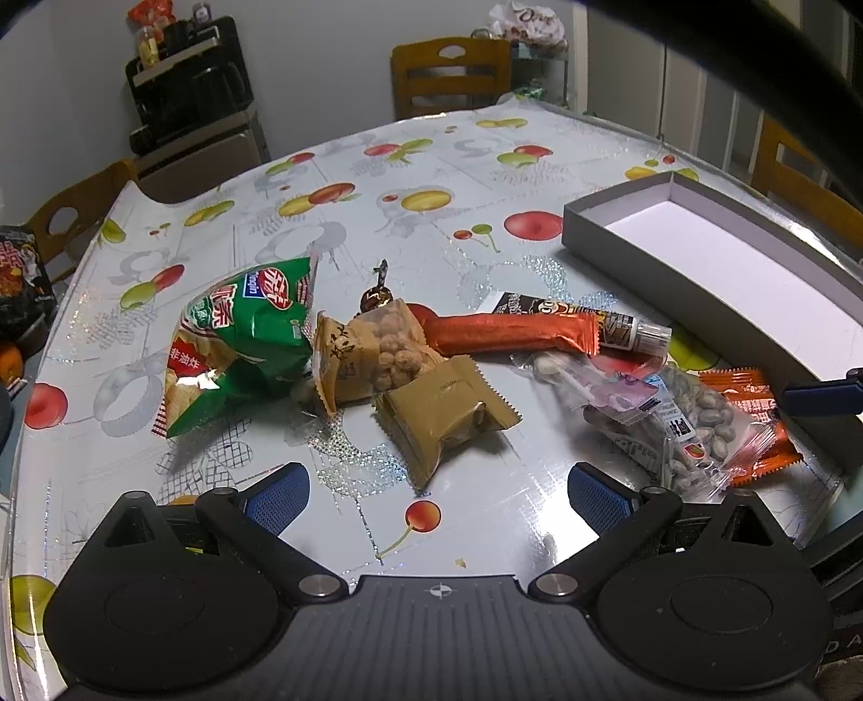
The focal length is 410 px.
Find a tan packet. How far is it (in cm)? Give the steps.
Pixel: (451, 405)
Endpoints: (396, 444), (487, 383)
Size in pixels = √((487 - 396)² + (444 - 383)²) = 110 px
Real size ≈ 5.9 cm
Distance from the camera = focal length · real size / size in pixels = 410 · 5.9 / 110 = 22.0 cm
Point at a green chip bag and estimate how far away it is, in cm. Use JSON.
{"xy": [241, 346], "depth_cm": 20.9}
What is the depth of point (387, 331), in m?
0.244
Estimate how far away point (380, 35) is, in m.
1.059
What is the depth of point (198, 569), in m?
0.056
